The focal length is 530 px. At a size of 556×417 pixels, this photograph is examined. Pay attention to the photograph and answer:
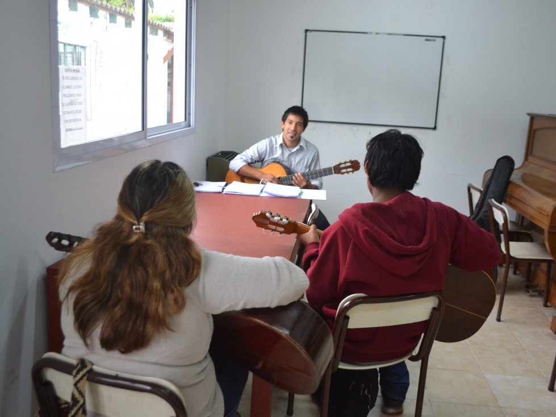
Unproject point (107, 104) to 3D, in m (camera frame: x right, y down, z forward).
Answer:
(-0.81, -0.49, 2.51)

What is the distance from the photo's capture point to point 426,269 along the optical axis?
5.88 ft

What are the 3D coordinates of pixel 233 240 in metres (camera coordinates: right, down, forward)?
(-0.19, 0.14, 2.24)

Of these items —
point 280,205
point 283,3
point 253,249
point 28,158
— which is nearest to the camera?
point 28,158

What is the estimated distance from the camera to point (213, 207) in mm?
2853

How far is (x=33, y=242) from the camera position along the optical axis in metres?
1.70

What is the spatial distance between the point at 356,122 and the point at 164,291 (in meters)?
4.01

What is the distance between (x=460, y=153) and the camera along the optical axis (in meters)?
4.94

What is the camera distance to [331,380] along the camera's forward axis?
7.14 ft

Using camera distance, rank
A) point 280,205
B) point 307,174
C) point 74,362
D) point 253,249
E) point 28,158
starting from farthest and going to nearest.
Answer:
1. point 307,174
2. point 280,205
3. point 253,249
4. point 28,158
5. point 74,362

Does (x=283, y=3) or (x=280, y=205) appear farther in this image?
(x=283, y=3)

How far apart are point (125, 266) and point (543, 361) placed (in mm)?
2593

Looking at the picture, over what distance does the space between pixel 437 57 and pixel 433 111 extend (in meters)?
0.48

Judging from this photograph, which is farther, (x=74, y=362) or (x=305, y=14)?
(x=305, y=14)

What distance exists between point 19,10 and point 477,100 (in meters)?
4.19

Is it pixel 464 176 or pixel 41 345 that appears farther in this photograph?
pixel 464 176

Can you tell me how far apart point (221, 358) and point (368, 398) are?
0.75m

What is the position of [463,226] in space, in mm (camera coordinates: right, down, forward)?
(670, 67, 1898)

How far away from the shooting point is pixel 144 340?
1.21 meters

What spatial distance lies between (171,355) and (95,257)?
294 mm

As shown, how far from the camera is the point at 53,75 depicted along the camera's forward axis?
70.7 inches

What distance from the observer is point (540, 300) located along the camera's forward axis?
12.4ft

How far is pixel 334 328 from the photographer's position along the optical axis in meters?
1.71
